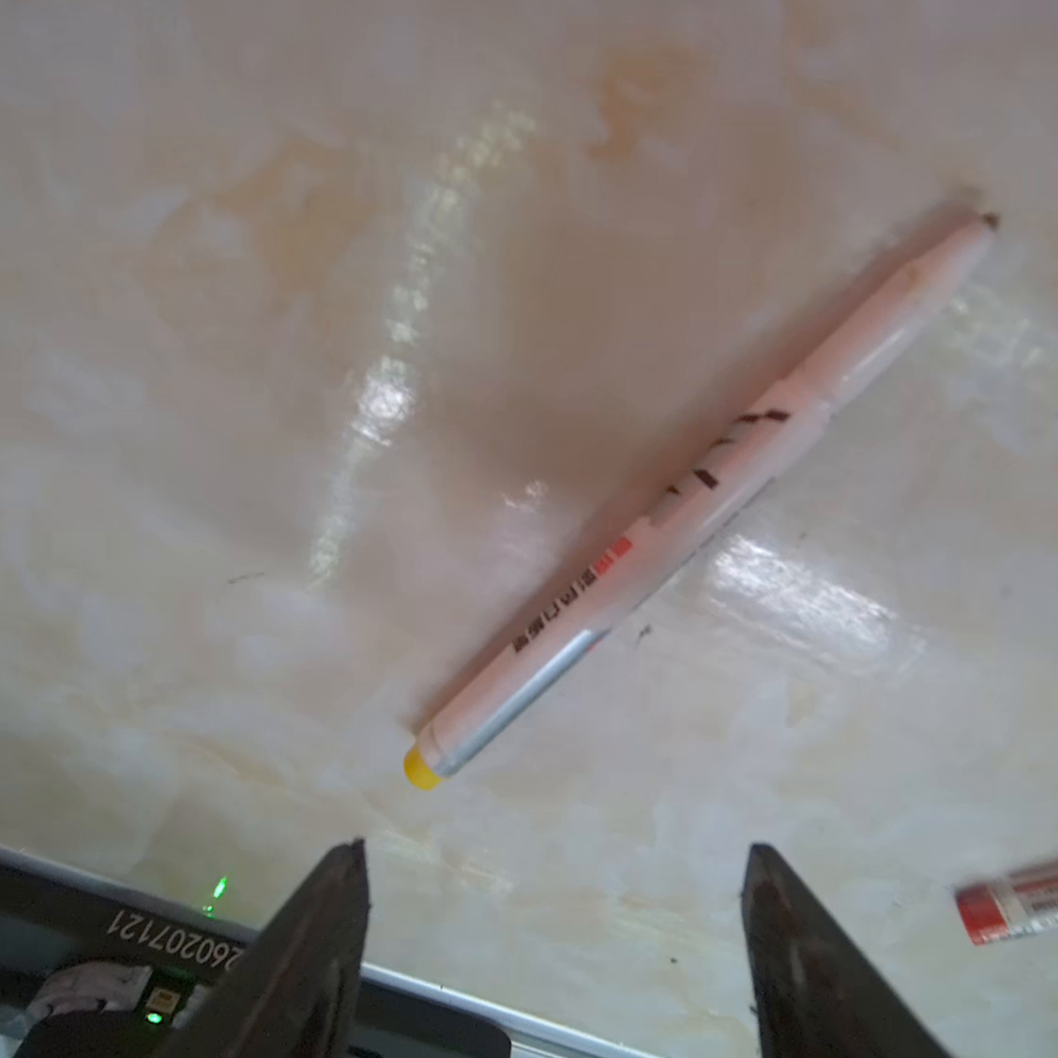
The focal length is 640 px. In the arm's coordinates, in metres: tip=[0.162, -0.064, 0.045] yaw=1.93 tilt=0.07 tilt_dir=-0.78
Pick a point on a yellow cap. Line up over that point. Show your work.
Yellow cap: at (418, 769)
Where the gripper would land: (560, 686)
Error right in the image ≈ -0.028 m
Error up in the image ≈ -0.016 m
Image right, in the arm's axes = (cos(yaw), sin(yaw)) = (cos(1.93), sin(1.93)) = (-0.352, 0.936)
Image up, in the arm's axes = (-sin(yaw), cos(yaw)) = (-0.936, -0.352)
Move = error right * image right + error up * image up = -0.028 * (-0.352, 0.936) + (-0.016) * (-0.936, -0.352) = (0.025, -0.021) m
Target = tip + move = (0.162, -0.064) + (0.025, -0.021) = (0.187, -0.085) m
Distance to move = sqrt(0.025^2 + (-0.021)^2) = 0.033 m
Already lined up (within 0.02 m)? 0.033 >= 0.02, so no
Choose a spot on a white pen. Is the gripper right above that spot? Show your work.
White pen: at (784, 422)
Where the gripper would land: (560, 686)
Error right in the image ≈ 0.033 m
Error up in the image ≈ 0.056 m
Image right, in the arm's axes = (cos(yaw), sin(yaw)) = (cos(1.93), sin(1.93)) = (-0.352, 0.936)
Image up, in the arm's axes = (-sin(yaw), cos(yaw)) = (-0.936, -0.352)
Move = error right * image right + error up * image up = 0.033 * (-0.352, 0.936) + 0.056 * (-0.936, -0.352) = (-0.064, 0.011) m
Target = tip + move = (0.162, -0.064) + (-0.064, 0.011) = (0.098, -0.053) m
Distance to move = sqrt((-0.064)^2 + 0.011^2) = 0.065 m
Lined up (within 0.02 m)? 0.065 >= 0.02, so no
